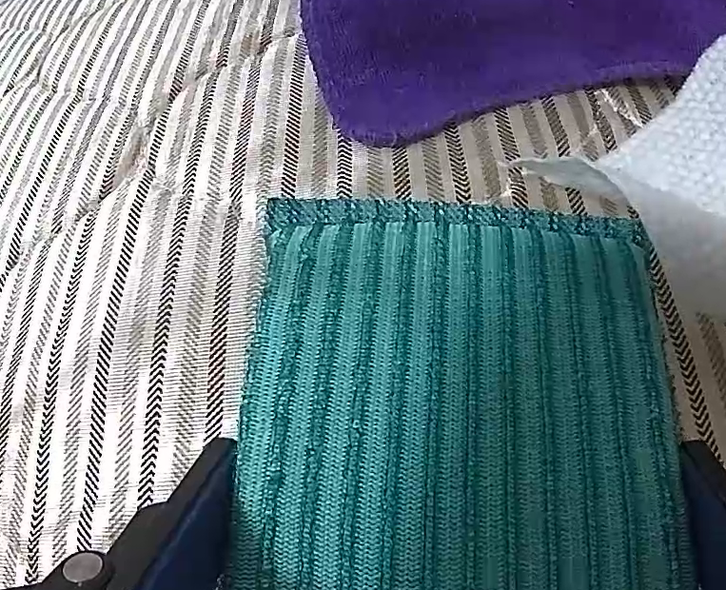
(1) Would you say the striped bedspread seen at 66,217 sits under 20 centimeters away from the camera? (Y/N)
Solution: Y
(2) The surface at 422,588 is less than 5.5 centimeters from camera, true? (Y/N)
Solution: N
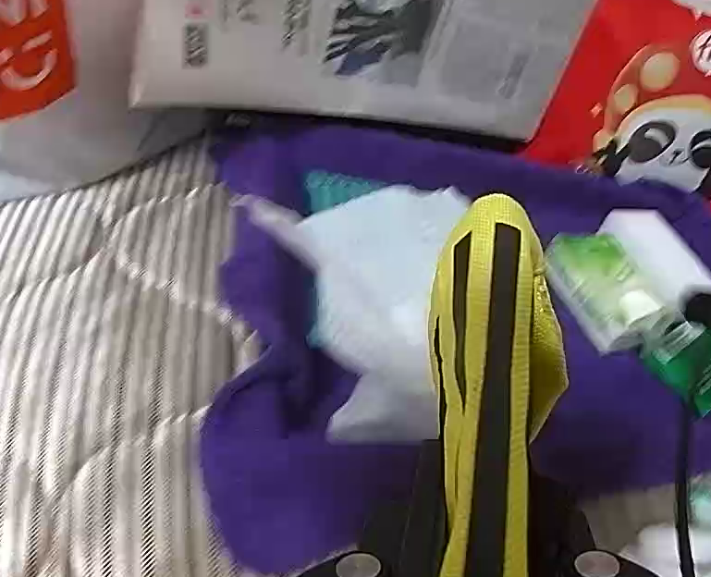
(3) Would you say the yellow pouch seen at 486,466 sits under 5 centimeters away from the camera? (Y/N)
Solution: N
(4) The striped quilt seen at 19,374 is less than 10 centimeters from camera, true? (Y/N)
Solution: N
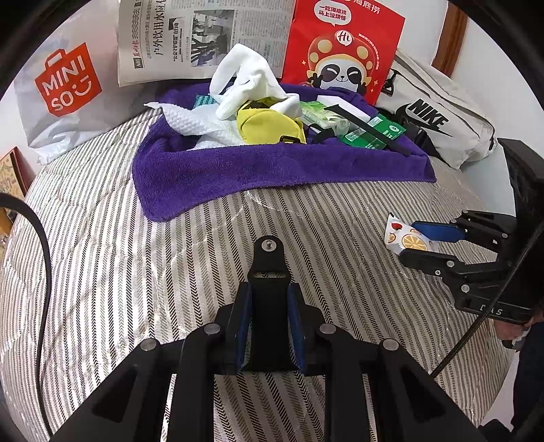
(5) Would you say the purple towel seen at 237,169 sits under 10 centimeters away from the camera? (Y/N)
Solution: N
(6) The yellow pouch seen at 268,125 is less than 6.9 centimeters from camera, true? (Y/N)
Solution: N
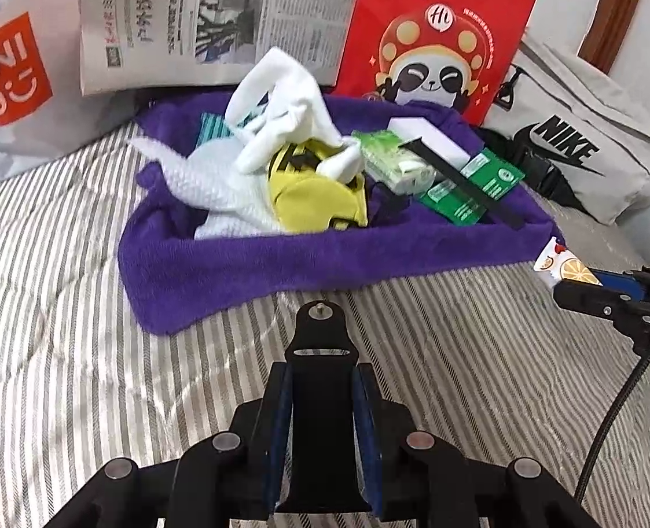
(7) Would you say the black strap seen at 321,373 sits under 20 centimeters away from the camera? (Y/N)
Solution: Y
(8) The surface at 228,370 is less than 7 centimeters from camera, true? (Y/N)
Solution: N
